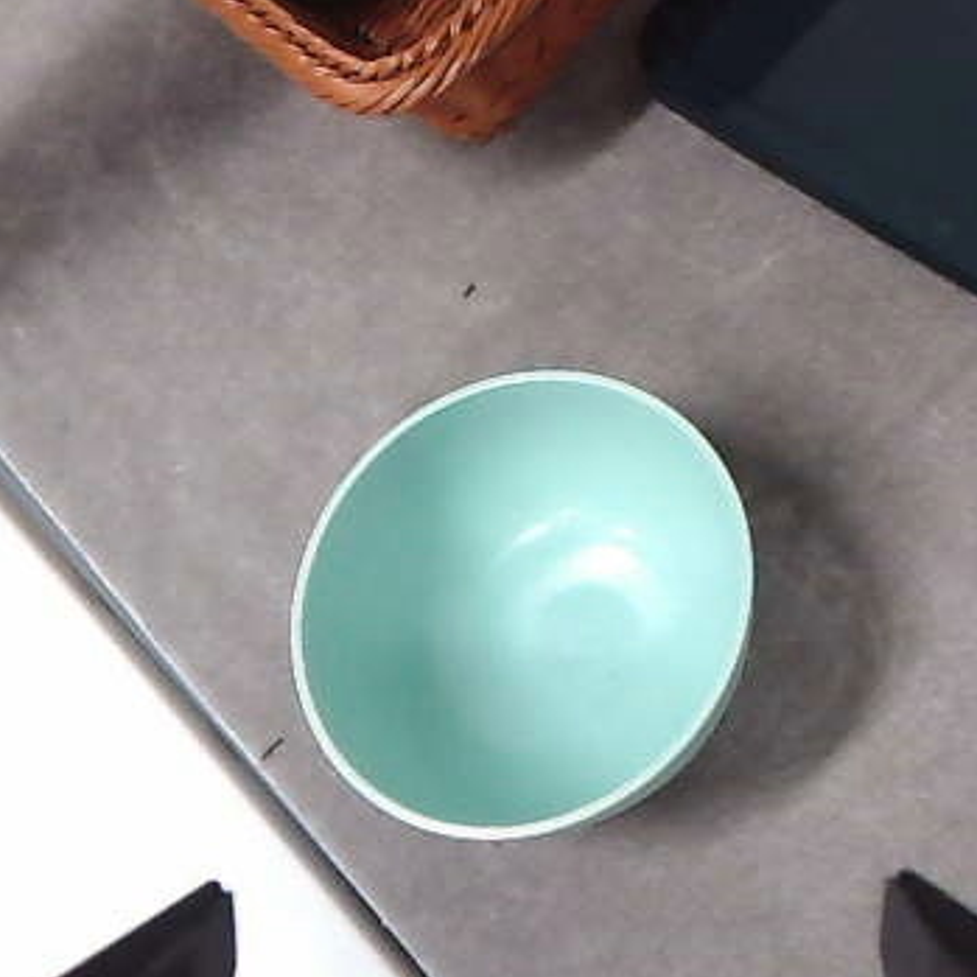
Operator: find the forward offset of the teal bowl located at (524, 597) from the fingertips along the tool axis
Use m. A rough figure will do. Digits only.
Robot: 0.23
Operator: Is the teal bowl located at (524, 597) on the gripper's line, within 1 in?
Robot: No
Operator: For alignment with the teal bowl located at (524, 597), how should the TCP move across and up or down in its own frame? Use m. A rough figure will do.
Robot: 0.01 to the left, 0.05 down
